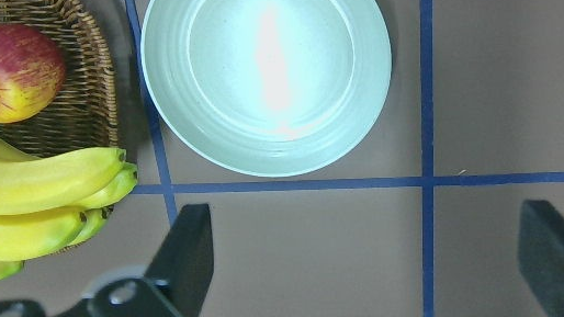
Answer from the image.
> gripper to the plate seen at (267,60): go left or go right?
left
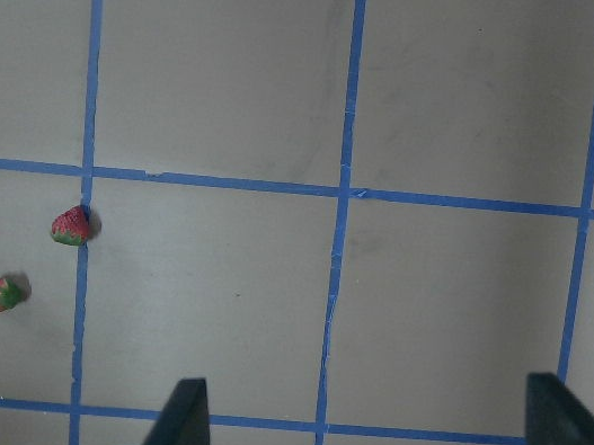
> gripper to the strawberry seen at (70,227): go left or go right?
left
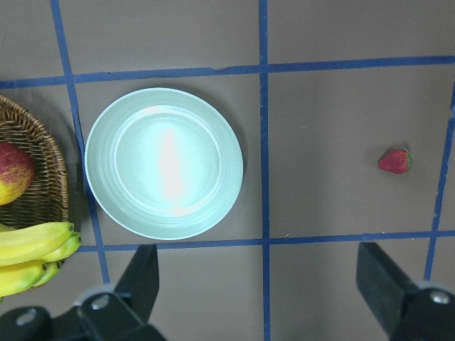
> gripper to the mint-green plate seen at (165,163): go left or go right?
left
